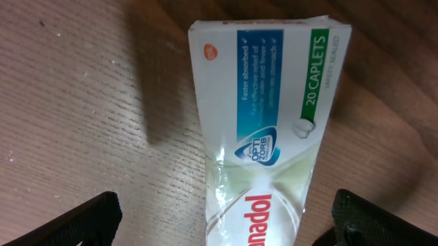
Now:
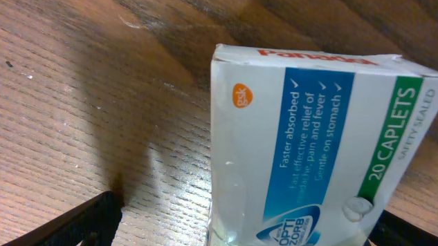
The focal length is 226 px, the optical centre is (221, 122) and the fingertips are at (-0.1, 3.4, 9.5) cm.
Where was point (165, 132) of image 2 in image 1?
[166, 82]
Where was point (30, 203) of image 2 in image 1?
[54, 144]
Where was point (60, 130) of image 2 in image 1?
[81, 80]
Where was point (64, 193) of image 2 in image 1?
[83, 135]
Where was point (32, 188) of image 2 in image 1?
[56, 131]
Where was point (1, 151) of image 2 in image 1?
[32, 99]
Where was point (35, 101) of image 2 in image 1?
[61, 56]
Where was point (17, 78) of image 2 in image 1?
[48, 35]
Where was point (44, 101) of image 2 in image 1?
[69, 56]
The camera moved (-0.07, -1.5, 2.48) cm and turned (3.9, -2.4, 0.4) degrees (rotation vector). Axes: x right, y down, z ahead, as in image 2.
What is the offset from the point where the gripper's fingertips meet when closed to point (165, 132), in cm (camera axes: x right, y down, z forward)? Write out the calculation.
In image 1: (166, 82)
Lens distortion: small
Corrected for the turn = (166, 82) rotated by (-3.9, 2.4, -0.4) degrees = (176, 98)
Disparity in y = 98 − 132 = -34 px
Pixels from centre = 98 − 122 = -24 px
Depth = (focal length × move down − pixels from centre × move ahead) / disparity = (226 × (-1.5) − (-24) × 2.48) / (-34) = (-339 − (-59.52)) / (-34) = -279.48 / (-34) = 8.2 cm
Right of the camera = (x − centre x) × depth / focal length = (165 − 221) × 8.2 / 226 = -2.0 cm
Down from the camera = (y − centre y) × depth / focal length = (132 − 122) × 8.2 / 226 = 0.4 cm
Offset = (right, down, depth) − fingertips = (-2.0, 0.4, 8.2) − (-0.1, 3.4, 9.5) = (-1.9, -3.0, -1.3) cm
Between the fingers? no
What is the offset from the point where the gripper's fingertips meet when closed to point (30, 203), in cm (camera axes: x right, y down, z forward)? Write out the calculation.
In image 1: (54, 144)
Lens distortion: small
Corrected for the turn = (54, 144) rotated by (-3.9, 2.4, -0.4) degrees = (67, 160)
Disparity in y = 160 − 203 = -43 px
Pixels from centre = 160 − 122 = 38 px
Depth = (focal length × move down − pixels from centre × move ahead) / disparity = (226 × (-1.5) − 38 × 2.48) / (-43) = (-339 − 94.24) / (-43) = -433.24 / (-43) = 10.1 cm
Right of the camera ≈ -8.7 cm
Down from the camera ≈ 3.7 cm
Offset = (right, down, depth) − fingertips = (-8.7, 3.7, 10.1) − (-0.1, 3.4, 9.5) = (-8.6, 0.3, 0.6) cm
Between the fingers? no
